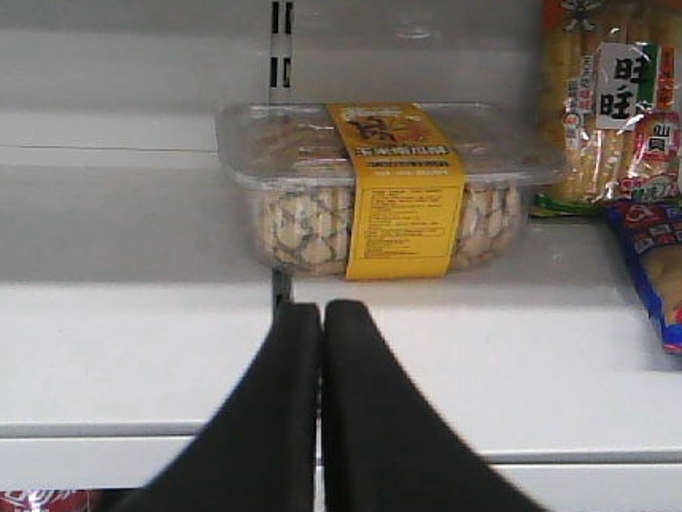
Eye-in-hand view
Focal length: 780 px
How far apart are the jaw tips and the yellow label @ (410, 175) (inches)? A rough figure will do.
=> 16 in
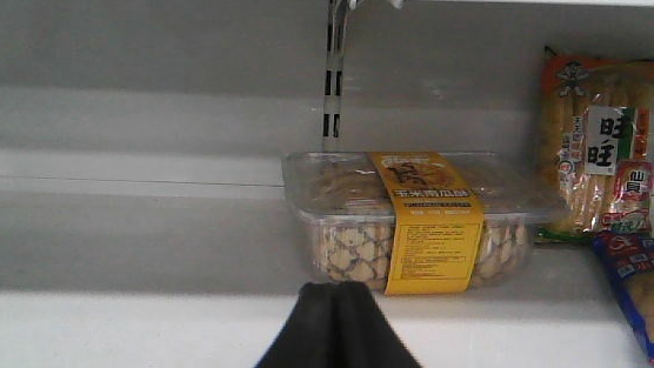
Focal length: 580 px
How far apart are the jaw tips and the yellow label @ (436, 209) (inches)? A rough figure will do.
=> 15 in
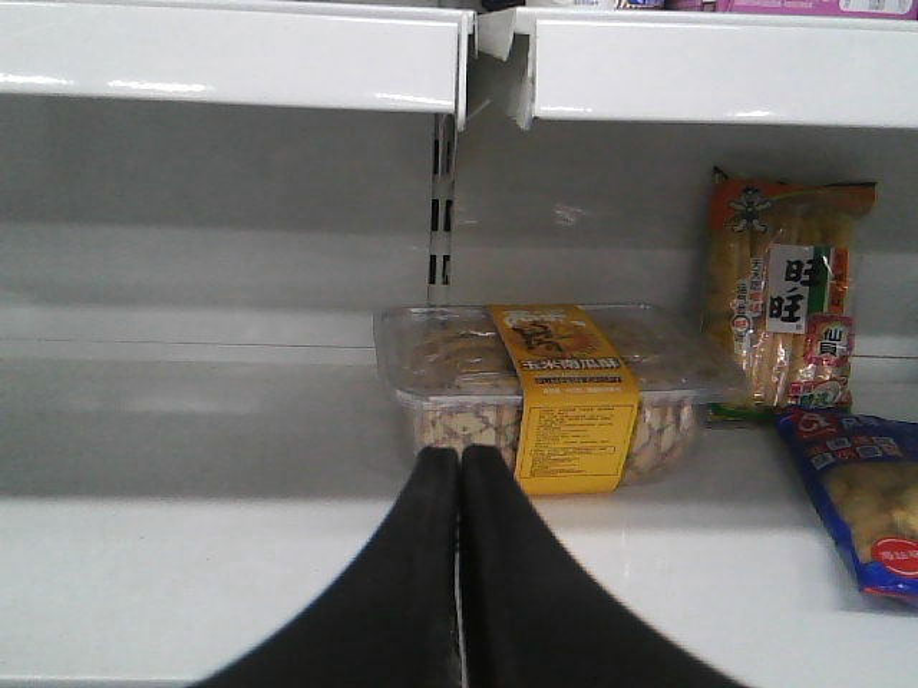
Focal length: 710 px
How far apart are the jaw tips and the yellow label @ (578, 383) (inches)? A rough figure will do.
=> 13 in
